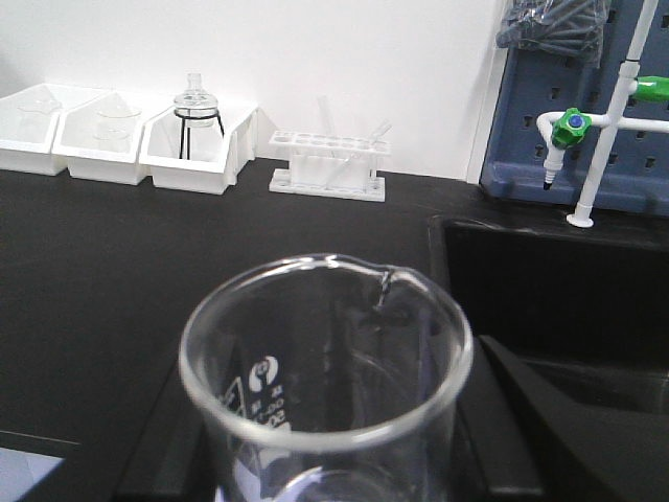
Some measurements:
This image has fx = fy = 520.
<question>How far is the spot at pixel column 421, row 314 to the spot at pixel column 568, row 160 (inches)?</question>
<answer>39.6in.</answer>
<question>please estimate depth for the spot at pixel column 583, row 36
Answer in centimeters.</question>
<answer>86.1cm.</answer>
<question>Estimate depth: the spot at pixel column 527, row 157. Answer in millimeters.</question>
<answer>1027mm.</answer>
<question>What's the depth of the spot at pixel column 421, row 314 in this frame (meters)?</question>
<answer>0.115m.</answer>
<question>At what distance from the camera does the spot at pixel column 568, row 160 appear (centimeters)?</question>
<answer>101.0cm.</answer>
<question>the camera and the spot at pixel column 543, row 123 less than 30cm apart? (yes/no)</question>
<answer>No.</answer>
